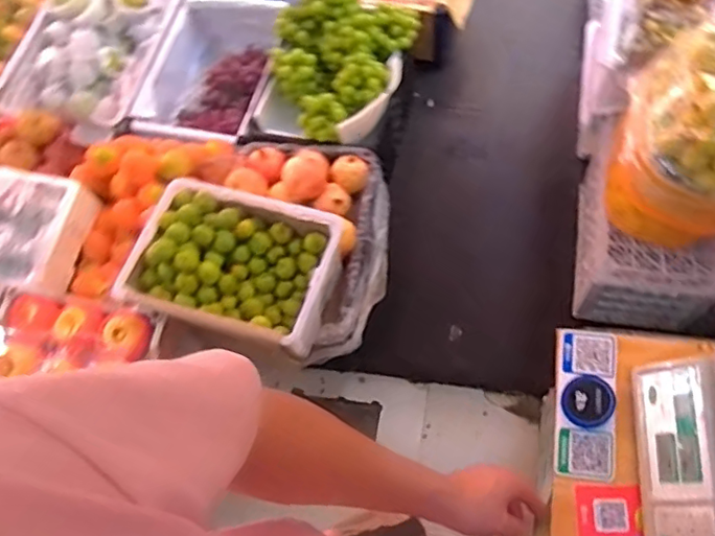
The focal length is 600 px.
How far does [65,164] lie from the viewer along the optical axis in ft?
5.63

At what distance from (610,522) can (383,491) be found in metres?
0.47

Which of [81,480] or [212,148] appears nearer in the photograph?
[81,480]

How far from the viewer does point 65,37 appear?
183.1 cm

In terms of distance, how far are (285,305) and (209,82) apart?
823mm

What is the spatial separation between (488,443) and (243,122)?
104.0 cm

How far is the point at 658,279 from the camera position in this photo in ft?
4.22

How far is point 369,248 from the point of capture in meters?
1.41

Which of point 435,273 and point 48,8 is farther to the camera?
point 48,8

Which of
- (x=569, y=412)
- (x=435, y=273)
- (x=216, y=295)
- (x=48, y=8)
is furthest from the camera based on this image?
(x=48, y=8)

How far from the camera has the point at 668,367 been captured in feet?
2.67

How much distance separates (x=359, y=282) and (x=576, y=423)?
2.172 feet

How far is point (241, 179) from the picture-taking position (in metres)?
1.48

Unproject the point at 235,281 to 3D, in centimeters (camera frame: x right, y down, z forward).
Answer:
(-24.5, 3.0, 126.2)

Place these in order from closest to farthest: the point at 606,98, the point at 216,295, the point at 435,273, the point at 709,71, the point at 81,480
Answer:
the point at 81,480 → the point at 709,71 → the point at 216,295 → the point at 606,98 → the point at 435,273

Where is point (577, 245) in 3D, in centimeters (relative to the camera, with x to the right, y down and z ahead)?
(59.4, -6.2, 155.9)

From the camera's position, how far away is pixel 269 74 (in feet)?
5.38

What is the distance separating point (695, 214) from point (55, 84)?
171.8 cm

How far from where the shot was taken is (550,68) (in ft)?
6.28

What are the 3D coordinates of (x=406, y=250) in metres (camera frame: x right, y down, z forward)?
(0.140, -0.048, 1.666)

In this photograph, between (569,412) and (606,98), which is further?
(606,98)

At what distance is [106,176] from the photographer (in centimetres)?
147.4

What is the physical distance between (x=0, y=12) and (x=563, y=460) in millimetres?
1970
